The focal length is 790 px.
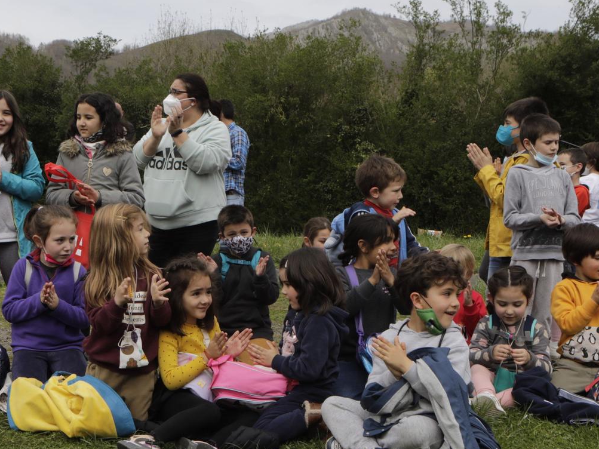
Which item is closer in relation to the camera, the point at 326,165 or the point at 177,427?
the point at 177,427

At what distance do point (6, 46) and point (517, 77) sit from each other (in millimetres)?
14220

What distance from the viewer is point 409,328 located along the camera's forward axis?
14.9 ft

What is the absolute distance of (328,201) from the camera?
1987 centimetres

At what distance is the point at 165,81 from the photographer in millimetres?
22630

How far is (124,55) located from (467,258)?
798 inches

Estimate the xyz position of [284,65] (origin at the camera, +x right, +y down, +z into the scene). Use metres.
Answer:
(-0.39, -3.87, 19.74)

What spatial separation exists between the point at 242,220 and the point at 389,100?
15059 mm

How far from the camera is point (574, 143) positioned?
19.8 meters

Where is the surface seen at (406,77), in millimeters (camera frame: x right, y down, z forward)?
(2766, -3800, 21114)

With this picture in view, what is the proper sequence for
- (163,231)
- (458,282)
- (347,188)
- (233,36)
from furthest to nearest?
(233,36)
(347,188)
(163,231)
(458,282)

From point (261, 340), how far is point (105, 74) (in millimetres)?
18614

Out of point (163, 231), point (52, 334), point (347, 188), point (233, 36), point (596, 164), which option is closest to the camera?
point (52, 334)

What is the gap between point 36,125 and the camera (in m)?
21.1

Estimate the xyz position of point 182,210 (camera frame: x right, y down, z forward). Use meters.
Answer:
(-0.94, -0.11, 6.32)

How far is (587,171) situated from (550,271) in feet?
9.75

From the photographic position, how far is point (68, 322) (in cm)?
537

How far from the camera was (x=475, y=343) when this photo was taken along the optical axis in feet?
18.5

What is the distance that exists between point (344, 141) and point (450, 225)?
133 inches

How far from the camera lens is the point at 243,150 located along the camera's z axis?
9503mm

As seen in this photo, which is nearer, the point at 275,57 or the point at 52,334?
the point at 52,334

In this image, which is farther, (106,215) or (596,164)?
(596,164)

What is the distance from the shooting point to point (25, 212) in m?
6.39
